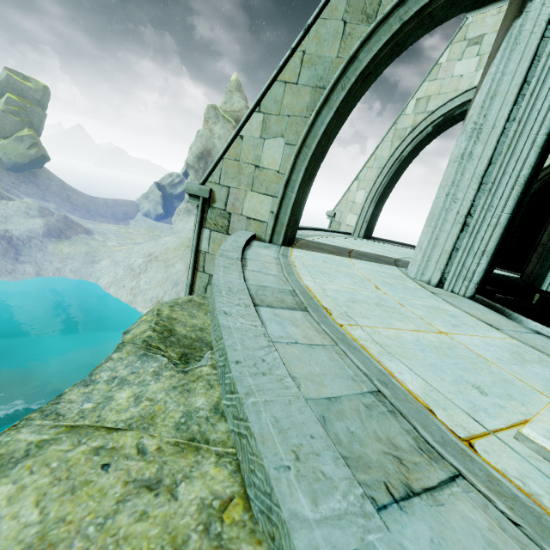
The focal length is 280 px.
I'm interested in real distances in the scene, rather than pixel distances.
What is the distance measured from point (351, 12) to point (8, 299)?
3928 centimetres

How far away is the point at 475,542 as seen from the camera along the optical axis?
31.4 inches

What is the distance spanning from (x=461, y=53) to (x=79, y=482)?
35.3 feet

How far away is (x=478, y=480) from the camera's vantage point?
101 centimetres

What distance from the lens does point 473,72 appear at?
7070 millimetres

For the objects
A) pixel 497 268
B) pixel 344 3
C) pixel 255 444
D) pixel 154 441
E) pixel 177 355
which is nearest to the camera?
pixel 255 444

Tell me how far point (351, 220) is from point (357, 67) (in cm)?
666

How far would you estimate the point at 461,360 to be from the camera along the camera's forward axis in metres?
1.96

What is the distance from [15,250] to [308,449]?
150 ft

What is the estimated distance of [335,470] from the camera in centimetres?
81

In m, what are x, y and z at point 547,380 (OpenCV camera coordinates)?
(1.96, 0.76, 1.98)

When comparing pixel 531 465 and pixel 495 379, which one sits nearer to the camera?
pixel 531 465

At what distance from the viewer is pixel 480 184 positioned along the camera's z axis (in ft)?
12.7

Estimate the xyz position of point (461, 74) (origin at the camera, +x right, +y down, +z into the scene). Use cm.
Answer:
(495, -534, 732)

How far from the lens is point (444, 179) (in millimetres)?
4375

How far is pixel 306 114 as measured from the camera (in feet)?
13.7

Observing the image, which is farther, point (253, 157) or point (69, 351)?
point (69, 351)

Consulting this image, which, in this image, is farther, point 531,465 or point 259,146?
point 259,146

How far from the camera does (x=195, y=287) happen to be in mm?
5270

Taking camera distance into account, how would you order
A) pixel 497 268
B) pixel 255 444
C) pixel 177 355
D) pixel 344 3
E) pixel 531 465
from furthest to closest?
pixel 497 268 → pixel 344 3 → pixel 177 355 → pixel 531 465 → pixel 255 444

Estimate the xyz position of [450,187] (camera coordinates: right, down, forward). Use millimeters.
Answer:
(2671, -1326, 4180)

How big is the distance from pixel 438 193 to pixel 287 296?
361 cm

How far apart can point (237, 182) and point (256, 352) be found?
12.8 ft
